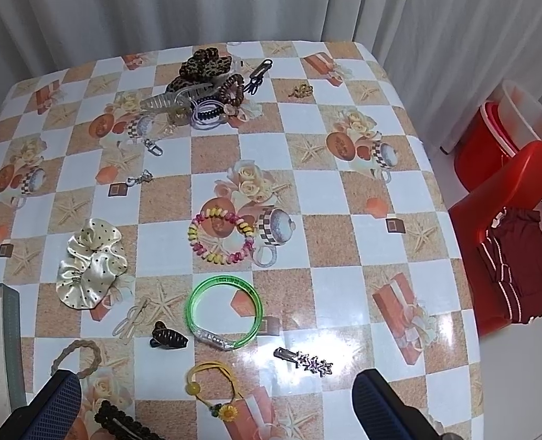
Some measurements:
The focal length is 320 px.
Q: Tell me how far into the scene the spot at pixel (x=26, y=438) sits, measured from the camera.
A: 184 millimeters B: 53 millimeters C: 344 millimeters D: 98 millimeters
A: B
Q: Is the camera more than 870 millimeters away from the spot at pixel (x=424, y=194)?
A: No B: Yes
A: A
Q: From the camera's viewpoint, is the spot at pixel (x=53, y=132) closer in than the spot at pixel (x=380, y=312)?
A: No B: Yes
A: A
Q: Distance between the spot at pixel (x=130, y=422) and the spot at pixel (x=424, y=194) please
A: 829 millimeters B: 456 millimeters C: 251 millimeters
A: B
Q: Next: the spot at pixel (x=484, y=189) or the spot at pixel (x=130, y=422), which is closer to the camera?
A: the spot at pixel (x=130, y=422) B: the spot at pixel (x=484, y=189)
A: A
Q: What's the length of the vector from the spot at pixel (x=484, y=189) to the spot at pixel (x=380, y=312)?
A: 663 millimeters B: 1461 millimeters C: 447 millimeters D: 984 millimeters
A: A
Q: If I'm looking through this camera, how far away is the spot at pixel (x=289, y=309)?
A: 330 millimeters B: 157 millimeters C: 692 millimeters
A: A
